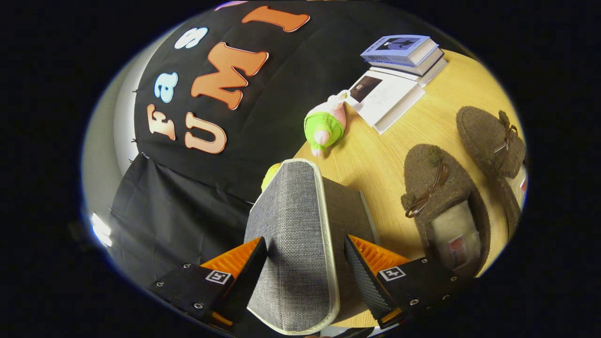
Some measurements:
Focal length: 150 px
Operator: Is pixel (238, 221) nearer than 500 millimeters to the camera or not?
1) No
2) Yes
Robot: 1
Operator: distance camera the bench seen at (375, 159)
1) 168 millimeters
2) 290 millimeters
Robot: 2
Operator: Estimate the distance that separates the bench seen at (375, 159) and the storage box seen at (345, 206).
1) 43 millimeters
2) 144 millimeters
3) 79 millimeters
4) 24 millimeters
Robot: 2
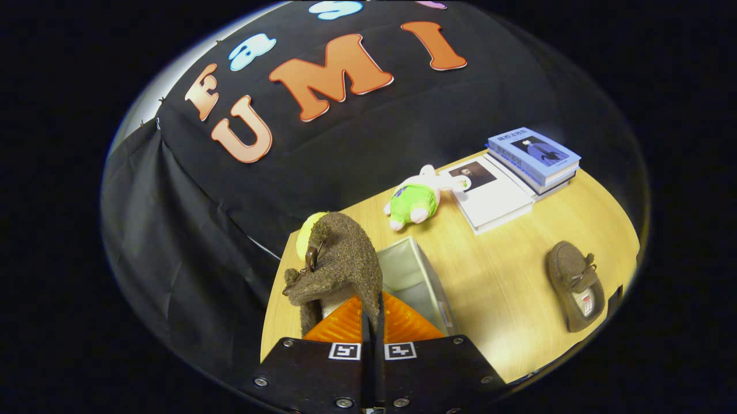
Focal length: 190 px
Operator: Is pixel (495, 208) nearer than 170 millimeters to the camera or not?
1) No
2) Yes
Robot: 1
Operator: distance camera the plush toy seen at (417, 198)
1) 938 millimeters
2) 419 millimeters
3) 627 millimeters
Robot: 2
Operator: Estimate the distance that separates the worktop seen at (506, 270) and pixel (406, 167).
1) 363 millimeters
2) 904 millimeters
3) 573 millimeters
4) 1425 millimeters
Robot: 3
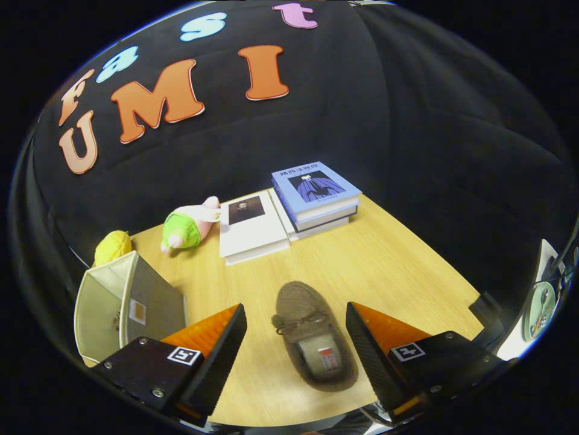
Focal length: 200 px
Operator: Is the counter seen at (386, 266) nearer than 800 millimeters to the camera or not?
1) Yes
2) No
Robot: 1
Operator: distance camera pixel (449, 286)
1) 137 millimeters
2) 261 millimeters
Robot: 2
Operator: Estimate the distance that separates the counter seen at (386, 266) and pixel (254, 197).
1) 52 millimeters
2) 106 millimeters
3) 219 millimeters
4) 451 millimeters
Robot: 4
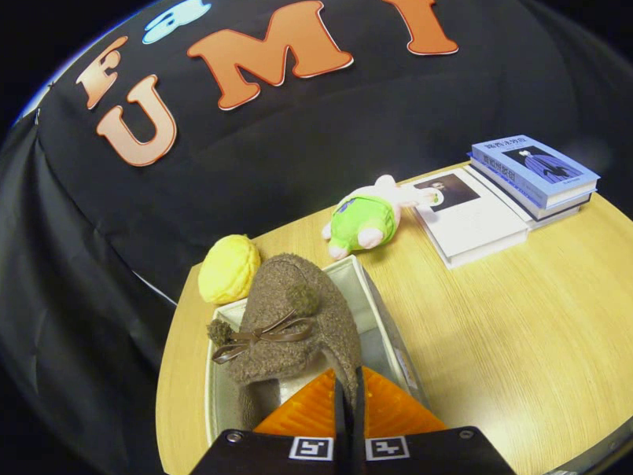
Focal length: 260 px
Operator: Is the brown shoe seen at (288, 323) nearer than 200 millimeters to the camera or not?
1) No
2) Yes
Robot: 2
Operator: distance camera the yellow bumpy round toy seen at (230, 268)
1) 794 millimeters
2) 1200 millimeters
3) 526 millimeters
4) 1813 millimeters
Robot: 3
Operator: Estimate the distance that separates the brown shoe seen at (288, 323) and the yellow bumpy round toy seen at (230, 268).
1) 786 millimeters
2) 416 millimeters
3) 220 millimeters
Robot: 2
